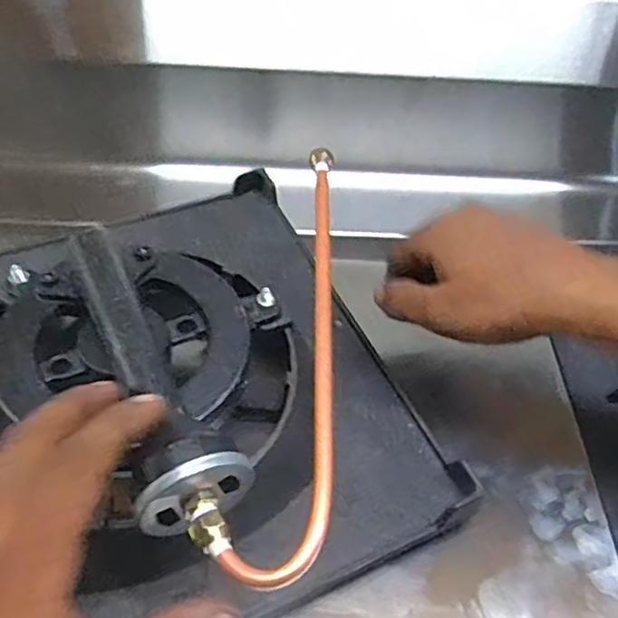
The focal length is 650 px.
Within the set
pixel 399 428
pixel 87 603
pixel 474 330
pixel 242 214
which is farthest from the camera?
pixel 242 214

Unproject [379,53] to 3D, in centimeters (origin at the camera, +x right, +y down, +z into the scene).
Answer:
(5.4, -19.7, 50.1)

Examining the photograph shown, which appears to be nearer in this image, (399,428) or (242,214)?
(399,428)

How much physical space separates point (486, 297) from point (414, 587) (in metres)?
0.159

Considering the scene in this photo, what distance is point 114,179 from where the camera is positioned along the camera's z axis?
0.535 meters

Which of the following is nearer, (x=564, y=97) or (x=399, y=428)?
(x=399, y=428)

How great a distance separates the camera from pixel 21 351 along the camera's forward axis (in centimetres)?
34.5

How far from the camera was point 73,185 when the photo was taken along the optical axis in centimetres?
52.5

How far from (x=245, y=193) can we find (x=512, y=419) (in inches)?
10.21

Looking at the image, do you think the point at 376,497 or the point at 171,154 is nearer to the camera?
the point at 376,497

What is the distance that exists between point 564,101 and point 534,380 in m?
0.249

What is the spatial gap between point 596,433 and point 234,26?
0.375 m

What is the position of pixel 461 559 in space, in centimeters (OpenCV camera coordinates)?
(8.4, 13.8, 35.9)

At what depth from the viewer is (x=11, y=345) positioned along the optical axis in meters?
0.345

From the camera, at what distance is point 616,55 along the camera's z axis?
51.1cm

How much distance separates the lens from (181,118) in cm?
60.3

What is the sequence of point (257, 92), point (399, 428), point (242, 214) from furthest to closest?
point (257, 92) → point (242, 214) → point (399, 428)

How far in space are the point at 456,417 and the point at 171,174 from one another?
0.305 m

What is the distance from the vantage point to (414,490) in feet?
1.180

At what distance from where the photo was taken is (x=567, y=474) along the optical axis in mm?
390

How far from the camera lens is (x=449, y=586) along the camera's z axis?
1.144ft

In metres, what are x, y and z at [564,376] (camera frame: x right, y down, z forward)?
(0.170, 0.045, 0.433)

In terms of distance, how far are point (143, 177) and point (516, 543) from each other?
0.390 meters
